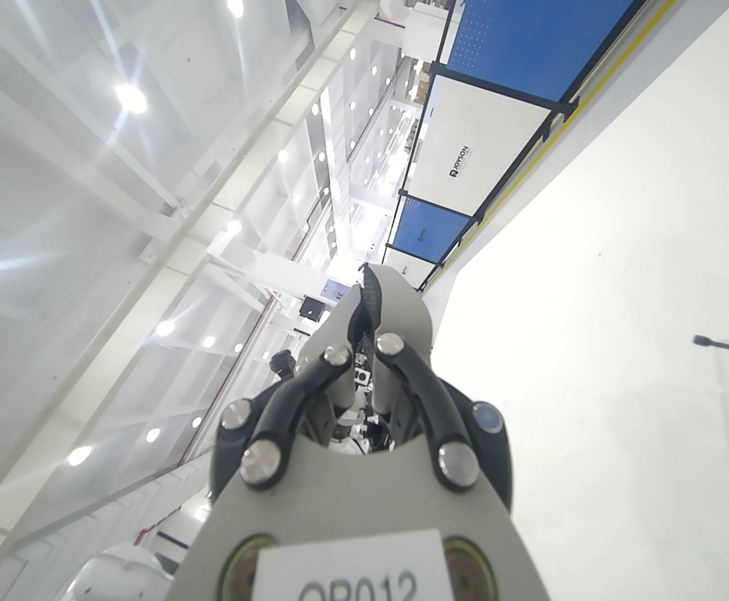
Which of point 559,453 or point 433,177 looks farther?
point 433,177

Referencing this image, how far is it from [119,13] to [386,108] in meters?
6.619

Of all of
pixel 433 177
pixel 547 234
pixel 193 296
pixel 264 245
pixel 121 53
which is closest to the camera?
pixel 547 234

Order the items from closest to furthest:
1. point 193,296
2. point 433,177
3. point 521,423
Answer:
1. point 521,423
2. point 433,177
3. point 193,296

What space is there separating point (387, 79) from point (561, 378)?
10.815 meters

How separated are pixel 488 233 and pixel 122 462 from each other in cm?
810.1

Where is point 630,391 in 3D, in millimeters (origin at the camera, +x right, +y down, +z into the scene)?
(205, 80, 201)

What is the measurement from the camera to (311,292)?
5.787m

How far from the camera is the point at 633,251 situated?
246mm

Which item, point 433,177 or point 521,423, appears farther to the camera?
point 433,177

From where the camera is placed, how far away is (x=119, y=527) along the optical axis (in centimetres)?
486.3

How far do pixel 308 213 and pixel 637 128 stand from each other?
27.443ft

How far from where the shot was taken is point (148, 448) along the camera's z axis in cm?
581.1

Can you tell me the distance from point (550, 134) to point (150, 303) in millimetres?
6277

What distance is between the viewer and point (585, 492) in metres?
0.204

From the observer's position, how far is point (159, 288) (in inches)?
187.59

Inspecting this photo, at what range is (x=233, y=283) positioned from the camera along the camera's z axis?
6.599 m

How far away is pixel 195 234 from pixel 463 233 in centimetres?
524.7

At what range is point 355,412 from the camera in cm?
48.6

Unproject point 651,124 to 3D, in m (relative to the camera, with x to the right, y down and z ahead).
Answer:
(0.309, -0.181, 0.279)

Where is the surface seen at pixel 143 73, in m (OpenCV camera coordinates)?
(-3.512, -3.366, 3.926)

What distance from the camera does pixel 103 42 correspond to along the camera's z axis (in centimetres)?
340.8
